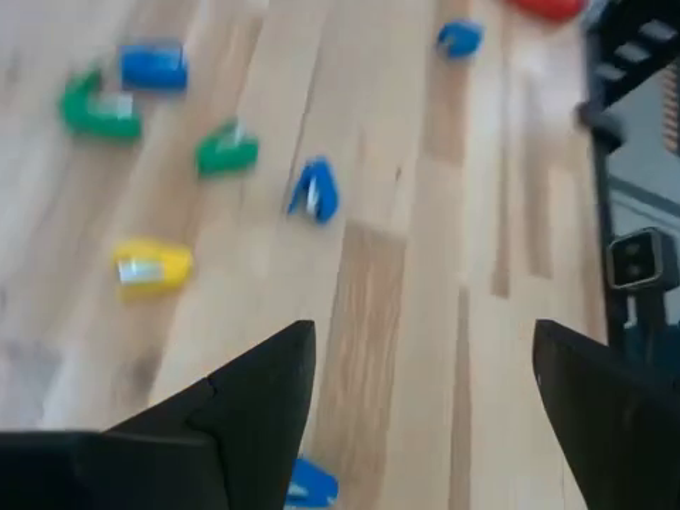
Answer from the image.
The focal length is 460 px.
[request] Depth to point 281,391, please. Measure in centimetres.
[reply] 8.0
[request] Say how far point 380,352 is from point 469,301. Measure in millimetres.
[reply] 81
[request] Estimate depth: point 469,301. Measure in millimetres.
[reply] 323
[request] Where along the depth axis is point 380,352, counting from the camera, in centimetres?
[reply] 28.9
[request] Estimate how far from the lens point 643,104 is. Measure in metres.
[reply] 1.986
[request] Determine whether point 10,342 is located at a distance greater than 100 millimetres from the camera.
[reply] yes
